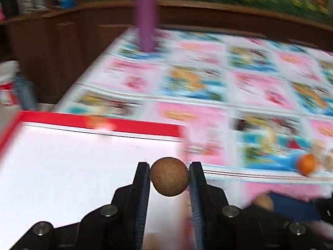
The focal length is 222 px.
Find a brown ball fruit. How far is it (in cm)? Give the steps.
Position in the image: (170, 176)
Edges: (167, 156), (171, 196)
Size in pixels = sqrt((171 - 167)**2 + (196 - 156)**2) = 40 px
Real size ~ 2.1 cm
Depth = focal length * real size / size in pixels = 222 * 2.1 / 40 = 11.7 cm
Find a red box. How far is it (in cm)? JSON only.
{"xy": [98, 125], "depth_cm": 29.9}
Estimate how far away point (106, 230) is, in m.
0.069
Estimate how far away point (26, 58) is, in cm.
138.7
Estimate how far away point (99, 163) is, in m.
0.275
